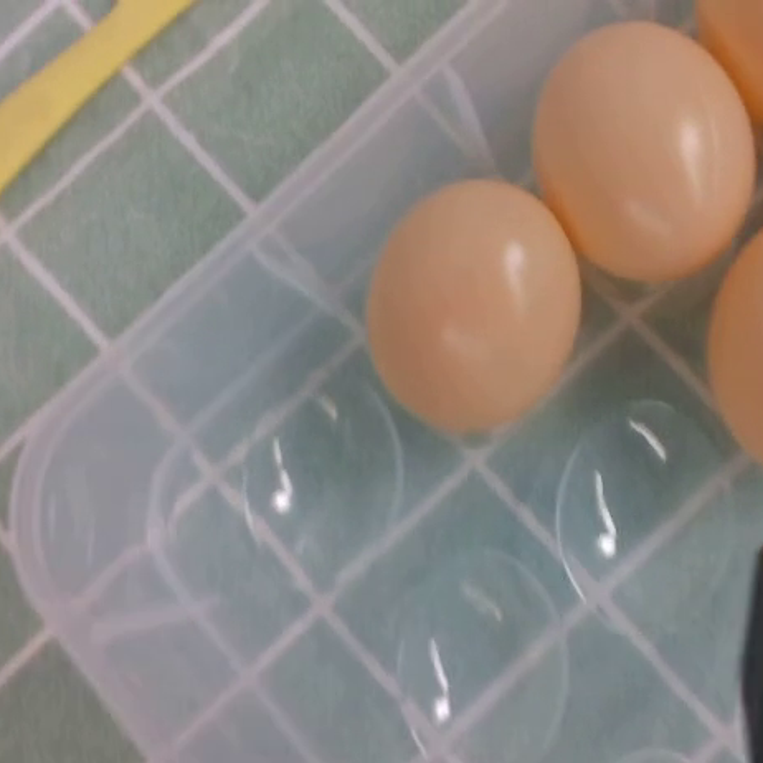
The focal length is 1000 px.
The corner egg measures 4.1 cm across.
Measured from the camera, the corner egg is 18.0 cm away.
